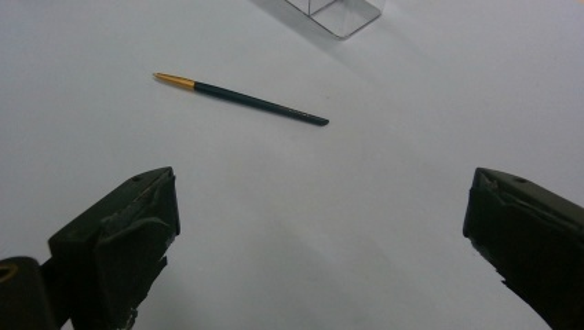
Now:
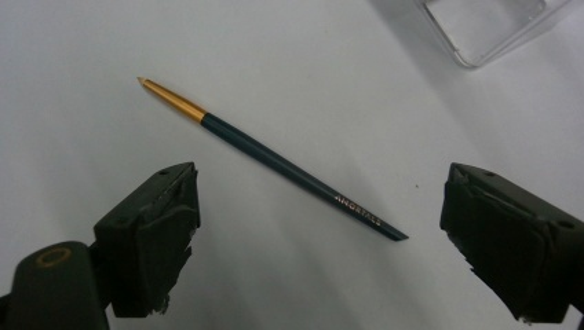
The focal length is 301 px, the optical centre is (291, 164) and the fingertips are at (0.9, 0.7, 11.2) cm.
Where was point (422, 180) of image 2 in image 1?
[330, 94]
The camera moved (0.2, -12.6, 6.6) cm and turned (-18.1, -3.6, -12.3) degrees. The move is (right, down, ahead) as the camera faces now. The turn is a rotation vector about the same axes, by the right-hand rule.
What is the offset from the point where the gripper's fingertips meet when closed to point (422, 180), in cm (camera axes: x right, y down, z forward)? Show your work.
Same point in image 1: (330, 94)
Lens distortion: small
Corrected for the turn = (330, 94) rotated by (18.1, 3.6, 12.3) degrees = (383, -5)
Disparity in y = -5 - 180 = -185 px
Pixels from centre = -5 - 164 = -169 px
Depth = (focal length * move down - pixels from centre * move ahead) / disparity = (301 * (-12.6) - (-169) * 6.6) / (-185) = (-3792.6 - (-1115.4)) / (-185) = -2677.2 / (-185) = 14.5 cm
Right of the camera = (x - centre x) * depth / focal length = (422 - 291) * 14.5 / 301 = 6.3 cm
Down from the camera = (y - centre y) * depth / focal length = (180 - 164) * 14.5 / 301 = 0.8 cm
Offset = (right, down, depth) - fingertips = (6.3, 0.8, 14.5) - (0.9, 0.7, 11.2) = (5.4, 0.1, 3.3) cm
Between the fingers? no
